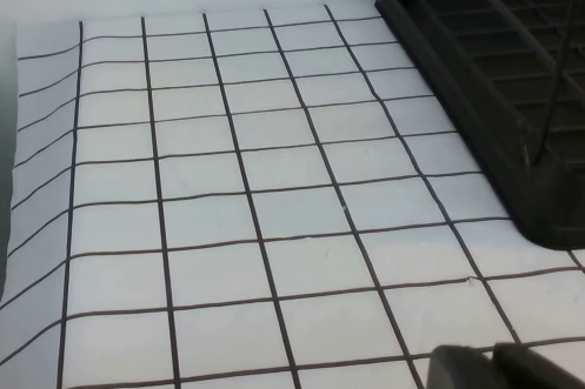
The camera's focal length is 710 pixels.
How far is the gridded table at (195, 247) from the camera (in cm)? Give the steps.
True size ≈ 29.4 cm
Opposite edges: (10, 248), (535, 246)
Size in pixels = √((535 - 10)² + (248 - 246)²) = 525 px
Depth = focal length · true size / size in pixels = 710 · 29.4 / 525 = 39.8 cm
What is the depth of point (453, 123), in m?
0.481
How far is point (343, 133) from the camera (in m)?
0.475
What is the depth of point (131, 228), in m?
0.408
